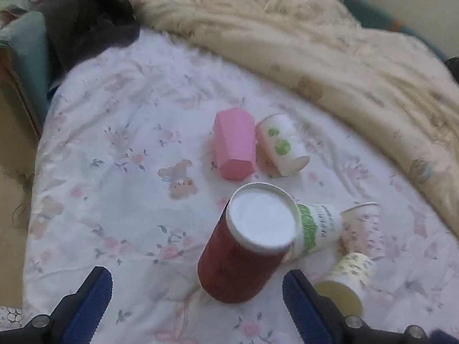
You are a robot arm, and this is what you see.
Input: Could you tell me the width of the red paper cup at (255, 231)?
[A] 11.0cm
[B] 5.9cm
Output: [B]
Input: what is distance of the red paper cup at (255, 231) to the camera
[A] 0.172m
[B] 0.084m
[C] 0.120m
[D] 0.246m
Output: [A]
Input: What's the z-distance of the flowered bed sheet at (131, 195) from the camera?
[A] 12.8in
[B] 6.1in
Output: [A]
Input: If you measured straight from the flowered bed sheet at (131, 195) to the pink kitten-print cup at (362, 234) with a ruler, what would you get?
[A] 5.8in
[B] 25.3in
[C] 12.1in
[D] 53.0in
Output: [C]
